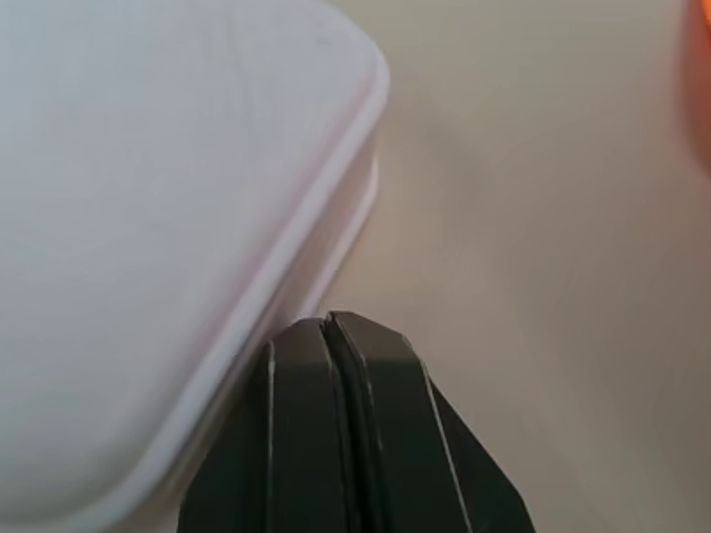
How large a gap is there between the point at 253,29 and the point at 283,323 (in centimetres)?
5.2

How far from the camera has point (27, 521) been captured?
0.065 meters

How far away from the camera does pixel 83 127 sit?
9.3 centimetres

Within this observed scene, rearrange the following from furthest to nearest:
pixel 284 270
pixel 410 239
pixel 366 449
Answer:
pixel 410 239 > pixel 284 270 > pixel 366 449

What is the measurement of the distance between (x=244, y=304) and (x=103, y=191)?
2.5 centimetres

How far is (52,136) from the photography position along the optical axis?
92mm

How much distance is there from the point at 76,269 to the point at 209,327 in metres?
0.018

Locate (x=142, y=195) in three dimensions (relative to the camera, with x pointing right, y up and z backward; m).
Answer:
(-0.027, 0.009, -0.087)

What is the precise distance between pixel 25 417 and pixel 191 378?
0.017 meters

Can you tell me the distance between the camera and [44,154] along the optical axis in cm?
9.0

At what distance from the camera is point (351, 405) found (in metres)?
0.068

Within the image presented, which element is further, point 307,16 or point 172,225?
point 307,16

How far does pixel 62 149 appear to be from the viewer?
90 mm

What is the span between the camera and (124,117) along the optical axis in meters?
0.095

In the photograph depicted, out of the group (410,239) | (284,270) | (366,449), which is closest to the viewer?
(366,449)

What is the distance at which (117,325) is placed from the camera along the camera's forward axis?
75 mm

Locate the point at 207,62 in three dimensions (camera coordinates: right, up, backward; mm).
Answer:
(-22, 30, -104)

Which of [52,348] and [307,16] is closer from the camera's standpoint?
[52,348]

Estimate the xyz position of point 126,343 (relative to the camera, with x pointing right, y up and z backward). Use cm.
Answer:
(-2.5, -0.8, -7.4)

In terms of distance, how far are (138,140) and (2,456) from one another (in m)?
0.046

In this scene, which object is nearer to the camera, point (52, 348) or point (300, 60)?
point (52, 348)

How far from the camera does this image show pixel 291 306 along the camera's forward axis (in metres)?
0.087

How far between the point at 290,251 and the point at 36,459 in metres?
0.037
